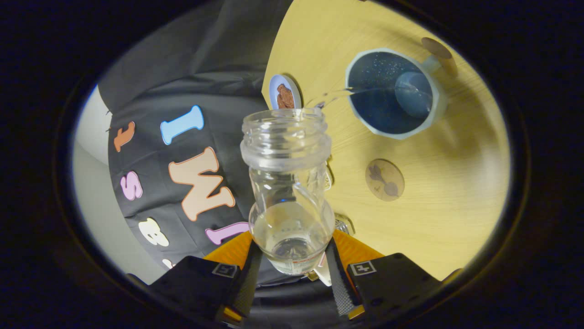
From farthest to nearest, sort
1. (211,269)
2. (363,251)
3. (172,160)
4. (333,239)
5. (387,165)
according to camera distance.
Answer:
(172,160)
(387,165)
(333,239)
(363,251)
(211,269)

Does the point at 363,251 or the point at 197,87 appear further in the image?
the point at 197,87

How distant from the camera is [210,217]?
1.995 feet

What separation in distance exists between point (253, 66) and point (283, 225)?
3.399 ft

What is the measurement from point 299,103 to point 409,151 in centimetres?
31.1

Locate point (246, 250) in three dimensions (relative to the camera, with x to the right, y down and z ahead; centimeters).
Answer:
(-3.8, 7.1, 9.5)

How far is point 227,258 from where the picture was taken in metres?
0.08

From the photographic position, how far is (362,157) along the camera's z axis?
277mm

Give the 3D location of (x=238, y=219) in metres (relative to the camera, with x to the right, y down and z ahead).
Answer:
(-0.273, 0.269, 0.644)

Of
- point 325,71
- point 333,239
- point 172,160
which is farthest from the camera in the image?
point 172,160

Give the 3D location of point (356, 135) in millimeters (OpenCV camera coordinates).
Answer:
(120, -80, 273)

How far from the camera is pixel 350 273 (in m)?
0.06

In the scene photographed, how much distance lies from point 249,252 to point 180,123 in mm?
850

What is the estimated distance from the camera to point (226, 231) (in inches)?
24.49

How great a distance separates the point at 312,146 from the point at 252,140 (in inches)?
1.25

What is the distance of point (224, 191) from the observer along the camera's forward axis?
2.094 feet

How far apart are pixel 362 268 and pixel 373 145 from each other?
0.24 metres

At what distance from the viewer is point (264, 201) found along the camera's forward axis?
3.55 inches

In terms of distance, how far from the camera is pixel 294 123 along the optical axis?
7.1 centimetres

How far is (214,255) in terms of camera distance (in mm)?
81

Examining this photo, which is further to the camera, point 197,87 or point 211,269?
point 197,87

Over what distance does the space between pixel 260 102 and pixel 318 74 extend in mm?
515

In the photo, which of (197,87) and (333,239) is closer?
(333,239)
